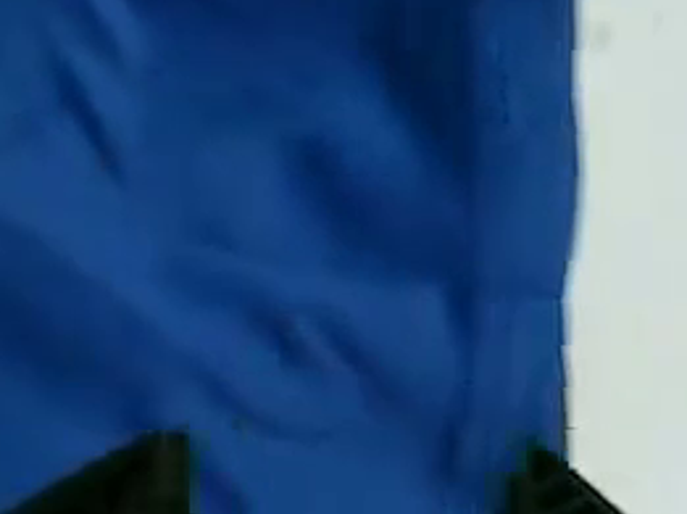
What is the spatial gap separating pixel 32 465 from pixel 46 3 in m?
0.098

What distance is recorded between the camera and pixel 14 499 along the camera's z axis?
209 millimetres

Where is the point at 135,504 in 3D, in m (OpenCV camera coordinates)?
(-0.021, 0.025, 0.120)

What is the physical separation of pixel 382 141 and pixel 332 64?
0.81 inches

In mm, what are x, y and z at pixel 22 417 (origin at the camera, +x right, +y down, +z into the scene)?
(-59, 29, 213)

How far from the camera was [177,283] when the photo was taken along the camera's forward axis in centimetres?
22.6

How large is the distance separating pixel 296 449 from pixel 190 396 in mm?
23

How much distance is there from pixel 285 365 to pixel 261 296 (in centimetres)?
1.4

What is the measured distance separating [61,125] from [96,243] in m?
0.028

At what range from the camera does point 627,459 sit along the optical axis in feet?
1.052

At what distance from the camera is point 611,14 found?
35.1cm

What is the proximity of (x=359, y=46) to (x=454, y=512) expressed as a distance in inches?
3.83

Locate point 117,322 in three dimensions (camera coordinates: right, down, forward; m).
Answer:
(-0.042, 0.012, 0.220)

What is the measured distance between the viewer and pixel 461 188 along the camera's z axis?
9.38 inches

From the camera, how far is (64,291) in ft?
0.718

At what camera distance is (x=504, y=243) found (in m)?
0.236

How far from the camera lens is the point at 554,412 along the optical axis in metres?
0.236

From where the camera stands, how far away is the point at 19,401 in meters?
0.213
